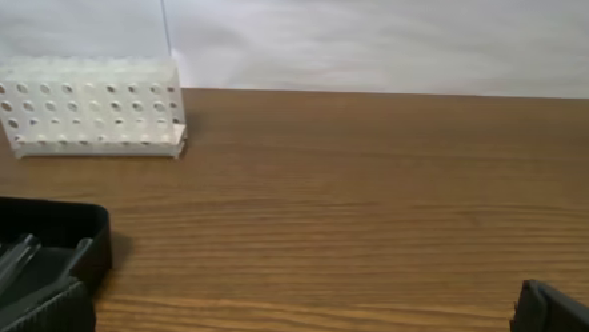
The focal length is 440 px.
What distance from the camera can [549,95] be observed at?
2.004 feet

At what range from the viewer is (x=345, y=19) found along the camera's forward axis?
572mm

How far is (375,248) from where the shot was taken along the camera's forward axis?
0.356 metres

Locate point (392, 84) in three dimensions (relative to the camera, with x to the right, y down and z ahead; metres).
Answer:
(0.138, -0.115, 0.616)

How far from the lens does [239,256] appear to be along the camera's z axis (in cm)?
34.7

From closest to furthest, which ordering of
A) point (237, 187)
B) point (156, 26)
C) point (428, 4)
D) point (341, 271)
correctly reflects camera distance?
point (341, 271)
point (237, 187)
point (428, 4)
point (156, 26)

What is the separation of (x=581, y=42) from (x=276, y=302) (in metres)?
0.536

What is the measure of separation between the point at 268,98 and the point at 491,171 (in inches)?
11.94

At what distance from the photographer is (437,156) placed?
47.9 centimetres

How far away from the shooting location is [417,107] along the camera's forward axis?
585mm

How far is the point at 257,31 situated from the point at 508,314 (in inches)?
17.77

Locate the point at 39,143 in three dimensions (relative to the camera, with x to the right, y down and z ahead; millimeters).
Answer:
(-273, -24, 470)

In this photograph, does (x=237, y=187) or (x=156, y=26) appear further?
(x=156, y=26)

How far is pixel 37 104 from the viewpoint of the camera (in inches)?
17.55

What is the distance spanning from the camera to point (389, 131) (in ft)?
1.727

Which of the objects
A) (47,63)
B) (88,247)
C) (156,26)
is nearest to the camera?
(88,247)

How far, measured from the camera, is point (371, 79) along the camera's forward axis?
614mm

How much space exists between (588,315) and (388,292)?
9.79 inches

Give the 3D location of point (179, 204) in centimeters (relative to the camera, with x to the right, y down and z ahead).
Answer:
(-10.6, 3.6, 40.3)

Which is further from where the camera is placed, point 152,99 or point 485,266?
point 152,99

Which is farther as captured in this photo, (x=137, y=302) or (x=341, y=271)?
(x=341, y=271)

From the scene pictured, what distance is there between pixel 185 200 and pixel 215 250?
76 millimetres

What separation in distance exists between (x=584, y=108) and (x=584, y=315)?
0.621 m
